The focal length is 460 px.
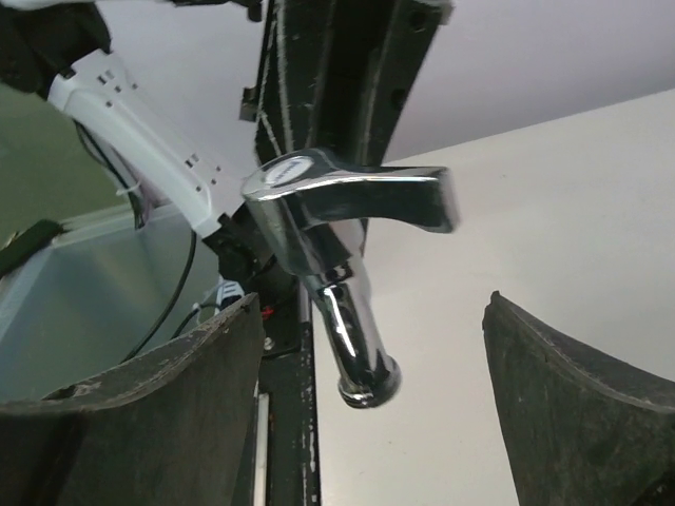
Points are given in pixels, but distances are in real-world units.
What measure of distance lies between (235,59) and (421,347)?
52.0 centimetres

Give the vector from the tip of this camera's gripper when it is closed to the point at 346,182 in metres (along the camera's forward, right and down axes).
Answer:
(-0.037, -0.010, -0.034)

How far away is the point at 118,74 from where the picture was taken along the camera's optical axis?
0.46m

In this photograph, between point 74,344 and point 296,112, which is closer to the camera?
point 296,112

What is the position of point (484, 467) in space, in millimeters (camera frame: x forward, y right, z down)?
(387, 129, 188)

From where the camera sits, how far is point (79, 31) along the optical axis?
442 millimetres

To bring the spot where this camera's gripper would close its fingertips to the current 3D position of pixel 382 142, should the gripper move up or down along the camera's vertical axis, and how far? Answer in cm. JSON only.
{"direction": "up", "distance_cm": 6.7}

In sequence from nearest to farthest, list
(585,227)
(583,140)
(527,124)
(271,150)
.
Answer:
1. (271,150)
2. (585,227)
3. (583,140)
4. (527,124)

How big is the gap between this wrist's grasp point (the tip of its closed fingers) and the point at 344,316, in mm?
18

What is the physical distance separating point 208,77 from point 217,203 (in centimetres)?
33.7

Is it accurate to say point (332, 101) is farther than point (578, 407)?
Yes

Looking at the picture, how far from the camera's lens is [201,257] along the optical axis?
713 millimetres

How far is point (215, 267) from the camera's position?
687 millimetres

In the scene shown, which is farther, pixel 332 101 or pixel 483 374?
pixel 483 374

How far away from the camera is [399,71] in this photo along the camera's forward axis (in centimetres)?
19.5

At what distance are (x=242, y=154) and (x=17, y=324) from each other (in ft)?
1.40

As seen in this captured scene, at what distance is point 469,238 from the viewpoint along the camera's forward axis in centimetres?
58.9

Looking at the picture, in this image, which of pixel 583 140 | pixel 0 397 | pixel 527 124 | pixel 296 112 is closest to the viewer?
pixel 296 112

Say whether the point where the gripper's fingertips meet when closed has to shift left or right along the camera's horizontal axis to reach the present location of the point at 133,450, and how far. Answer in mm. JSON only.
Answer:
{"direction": "left", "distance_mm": 43}

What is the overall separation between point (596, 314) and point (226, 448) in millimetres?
459

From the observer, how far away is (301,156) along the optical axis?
13.7cm

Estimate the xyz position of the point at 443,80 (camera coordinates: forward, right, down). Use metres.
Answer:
(0.746, 0.178, -0.289)

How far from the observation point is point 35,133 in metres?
0.96

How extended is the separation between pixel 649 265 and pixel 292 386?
1.385 ft

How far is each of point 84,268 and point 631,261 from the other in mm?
799

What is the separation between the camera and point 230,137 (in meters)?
0.80

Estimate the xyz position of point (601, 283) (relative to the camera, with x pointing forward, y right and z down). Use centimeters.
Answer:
(48.3, 29.6, 3.4)
